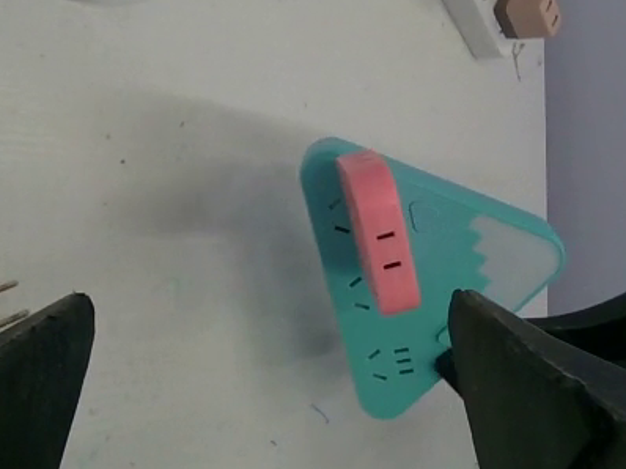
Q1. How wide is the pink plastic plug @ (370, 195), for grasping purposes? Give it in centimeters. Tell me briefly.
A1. Just about 1.9 cm.

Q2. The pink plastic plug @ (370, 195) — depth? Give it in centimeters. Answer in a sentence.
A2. The pink plastic plug @ (370, 195) sits about 23.0 cm away.

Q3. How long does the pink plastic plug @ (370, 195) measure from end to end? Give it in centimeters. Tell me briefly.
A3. 6.6 cm end to end.

